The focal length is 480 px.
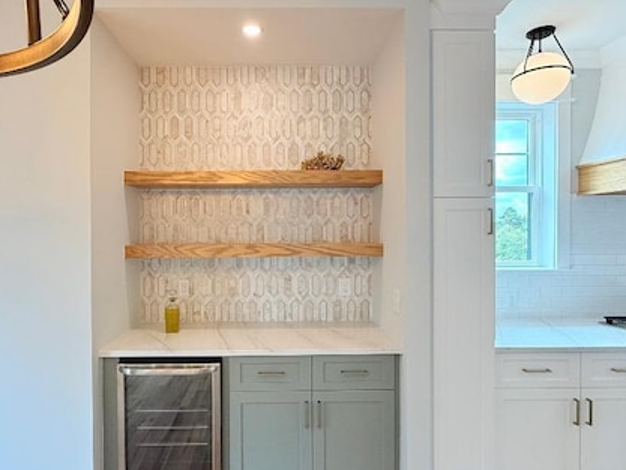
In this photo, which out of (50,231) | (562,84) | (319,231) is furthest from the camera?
(319,231)

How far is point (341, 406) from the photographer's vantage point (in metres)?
2.54

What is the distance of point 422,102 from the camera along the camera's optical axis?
244 centimetres

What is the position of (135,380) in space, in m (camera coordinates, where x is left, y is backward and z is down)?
(0.92, -2.41, 0.75)

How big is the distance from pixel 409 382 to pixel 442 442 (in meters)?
0.34

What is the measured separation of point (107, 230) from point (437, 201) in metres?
1.72

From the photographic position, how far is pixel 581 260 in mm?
3410

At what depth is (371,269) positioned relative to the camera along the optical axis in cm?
315

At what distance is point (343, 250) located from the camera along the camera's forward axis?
9.34ft

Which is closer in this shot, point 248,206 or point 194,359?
point 194,359

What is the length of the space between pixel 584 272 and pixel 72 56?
11.2 feet

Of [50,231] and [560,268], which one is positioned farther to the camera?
[560,268]

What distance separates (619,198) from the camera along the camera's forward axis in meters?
3.41

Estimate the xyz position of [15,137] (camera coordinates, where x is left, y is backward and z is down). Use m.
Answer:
(1.46, -2.26, -0.48)

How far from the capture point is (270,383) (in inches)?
99.2

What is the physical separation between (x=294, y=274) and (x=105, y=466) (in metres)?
1.53

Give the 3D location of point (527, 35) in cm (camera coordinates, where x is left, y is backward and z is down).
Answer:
(-126, -296, -118)

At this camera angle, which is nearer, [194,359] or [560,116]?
[194,359]

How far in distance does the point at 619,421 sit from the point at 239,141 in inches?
106

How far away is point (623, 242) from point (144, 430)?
10.8 ft

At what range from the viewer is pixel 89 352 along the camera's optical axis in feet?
7.52

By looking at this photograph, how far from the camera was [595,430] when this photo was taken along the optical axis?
2.67 m

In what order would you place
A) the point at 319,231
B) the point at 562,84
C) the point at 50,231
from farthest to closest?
the point at 319,231
the point at 562,84
the point at 50,231
